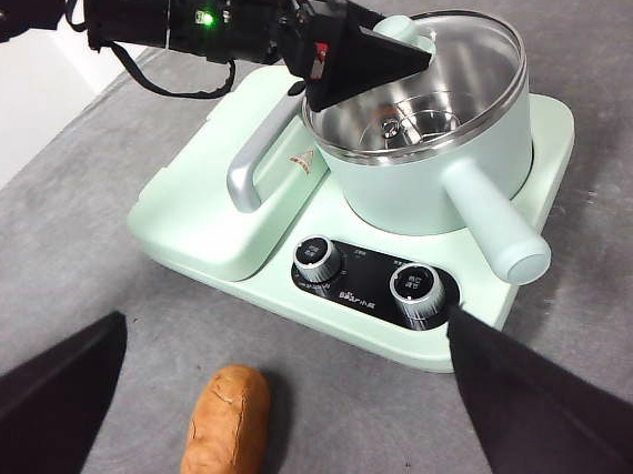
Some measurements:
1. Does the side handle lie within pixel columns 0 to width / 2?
no
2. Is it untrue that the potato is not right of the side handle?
no
